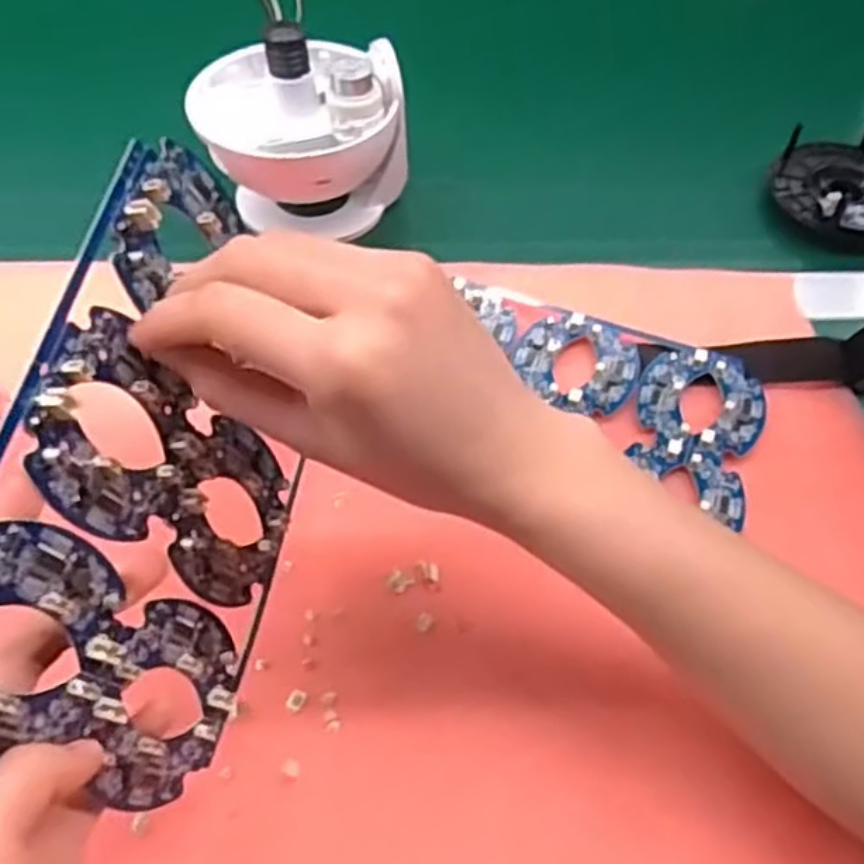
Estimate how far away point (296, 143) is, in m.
0.473
